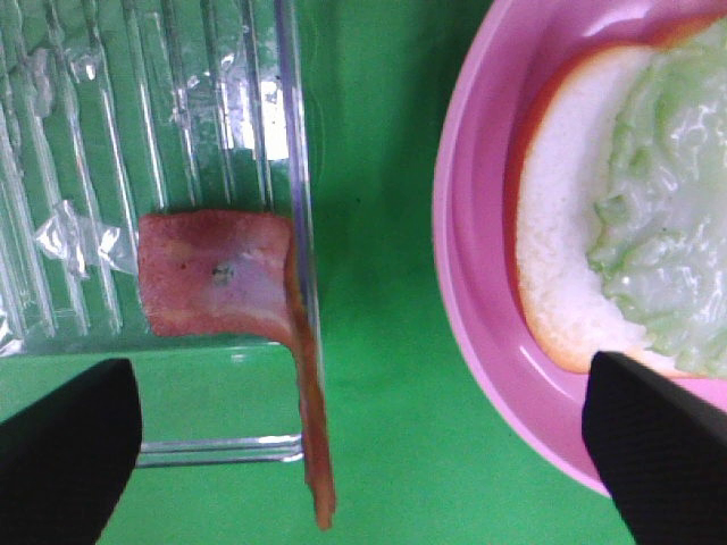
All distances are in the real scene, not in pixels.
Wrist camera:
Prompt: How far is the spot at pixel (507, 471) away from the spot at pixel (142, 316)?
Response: 5.6in

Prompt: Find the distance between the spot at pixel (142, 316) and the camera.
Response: 7.4in

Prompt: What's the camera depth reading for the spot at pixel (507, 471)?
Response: 8.3in

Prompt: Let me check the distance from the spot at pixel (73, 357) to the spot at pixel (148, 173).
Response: 2.8in

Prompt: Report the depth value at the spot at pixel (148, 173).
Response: 6.9in

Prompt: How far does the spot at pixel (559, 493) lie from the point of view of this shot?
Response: 8.4in

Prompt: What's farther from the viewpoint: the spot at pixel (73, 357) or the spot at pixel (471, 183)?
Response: the spot at pixel (73, 357)

